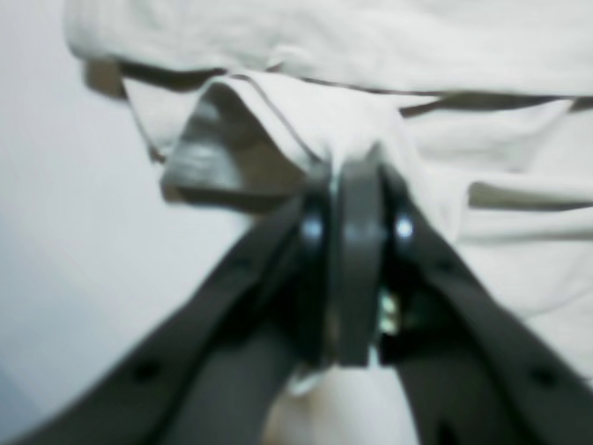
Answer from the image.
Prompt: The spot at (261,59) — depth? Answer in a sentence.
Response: That's 20.3 centimetres.

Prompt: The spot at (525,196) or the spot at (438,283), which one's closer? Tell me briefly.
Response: The spot at (438,283).

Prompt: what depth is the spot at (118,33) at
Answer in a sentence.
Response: It's roughly 20.1 centimetres from the lens.

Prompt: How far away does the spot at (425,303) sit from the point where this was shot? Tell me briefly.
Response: Somewhere near 8.8 centimetres.

